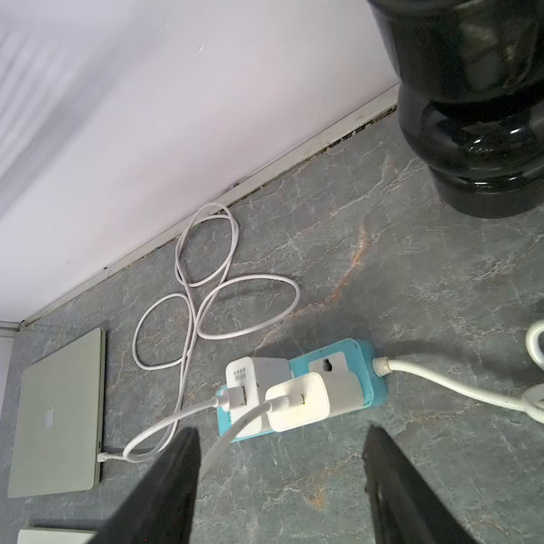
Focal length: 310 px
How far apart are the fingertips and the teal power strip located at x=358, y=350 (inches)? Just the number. 6.0
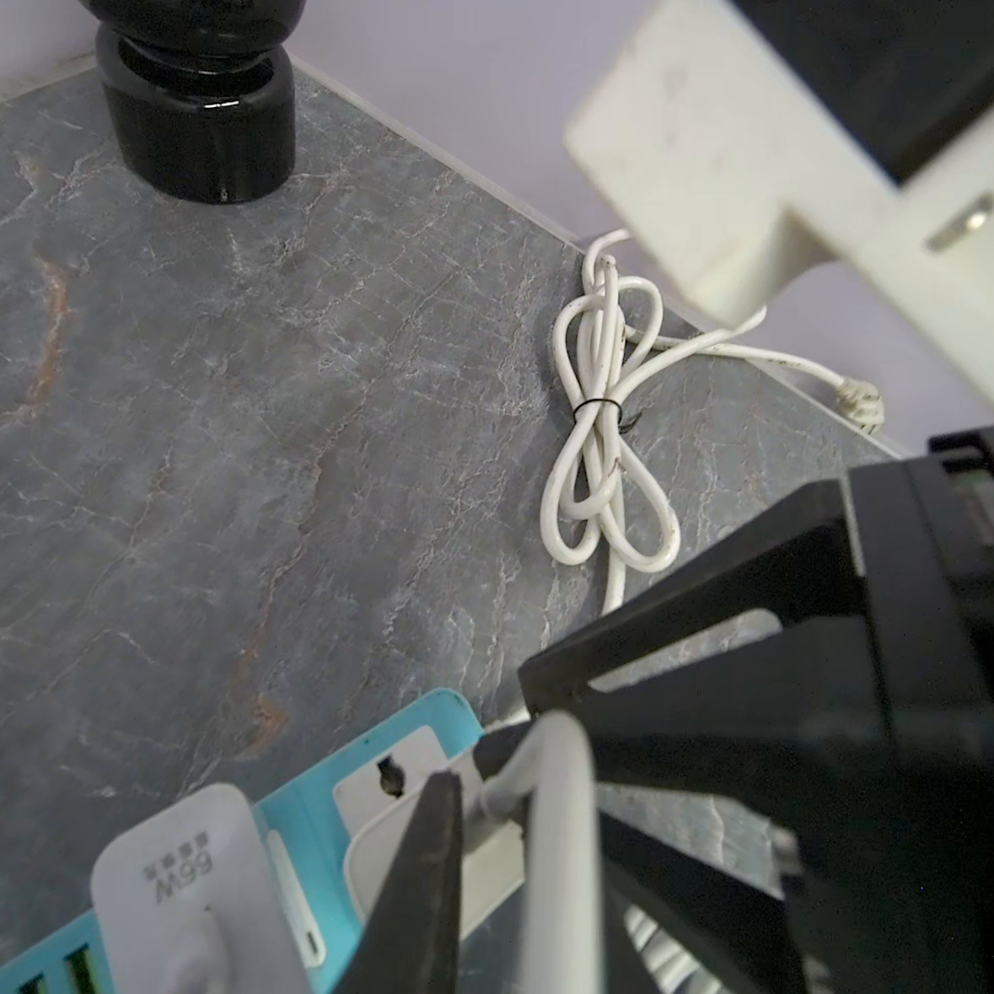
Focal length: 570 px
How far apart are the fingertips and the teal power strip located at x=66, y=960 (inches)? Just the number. 4.9
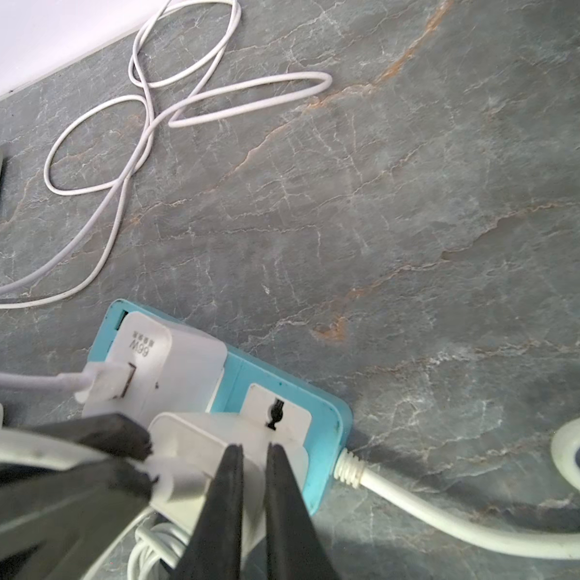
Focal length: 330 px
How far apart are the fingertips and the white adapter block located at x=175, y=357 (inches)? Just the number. 2.3
